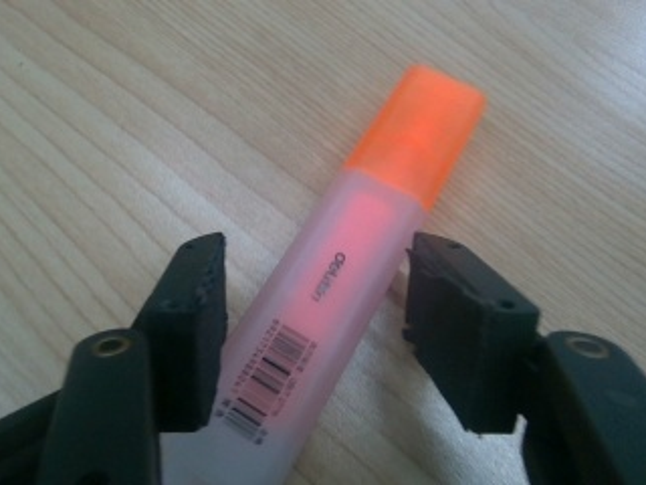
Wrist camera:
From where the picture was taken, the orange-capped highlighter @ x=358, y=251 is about 10.2 cm away.
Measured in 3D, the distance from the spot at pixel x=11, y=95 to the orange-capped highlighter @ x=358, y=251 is 12.0 cm.
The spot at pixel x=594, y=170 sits 13.4 cm from the camera.
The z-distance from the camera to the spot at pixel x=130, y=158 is 12.4 cm.
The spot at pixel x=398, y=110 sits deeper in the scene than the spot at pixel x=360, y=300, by 2.0 cm.
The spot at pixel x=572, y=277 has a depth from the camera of 12.0 cm.
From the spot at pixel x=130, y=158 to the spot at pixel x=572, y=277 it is 12.5 cm.
